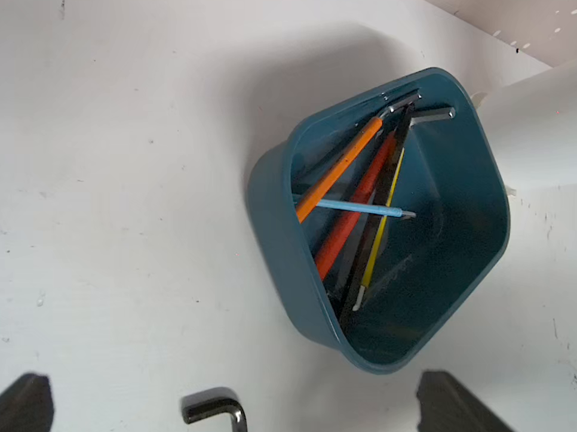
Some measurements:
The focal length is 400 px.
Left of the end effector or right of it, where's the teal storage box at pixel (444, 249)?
Pretty sure it's right.
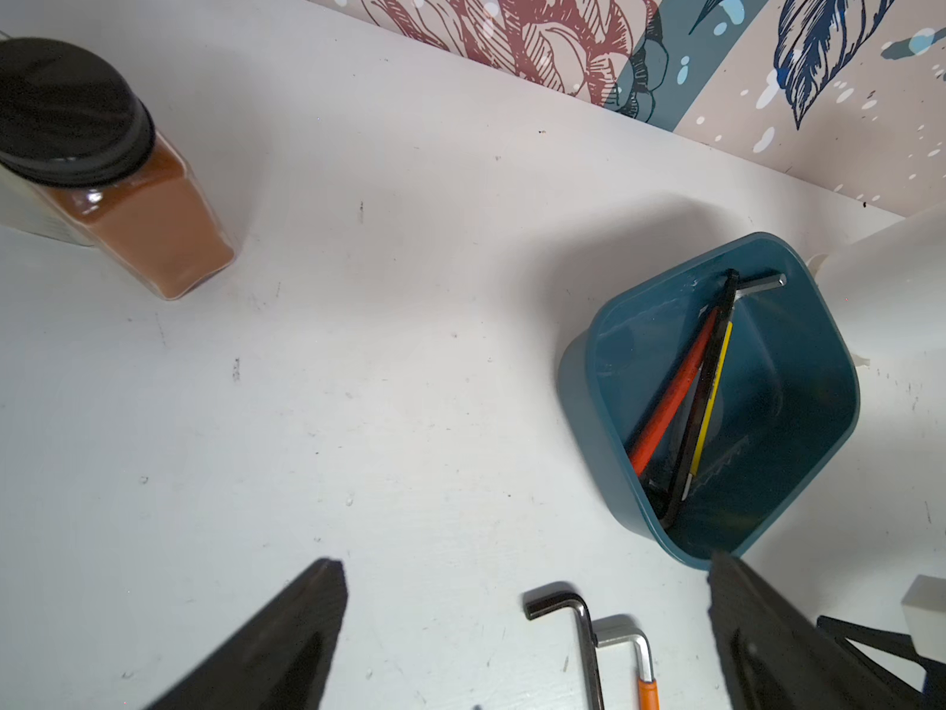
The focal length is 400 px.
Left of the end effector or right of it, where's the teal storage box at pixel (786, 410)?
Pretty sure it's right.
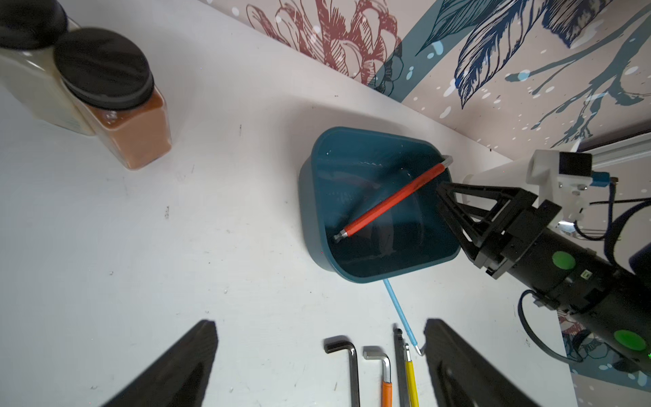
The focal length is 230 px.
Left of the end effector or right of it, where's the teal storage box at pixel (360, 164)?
Pretty sure it's right.
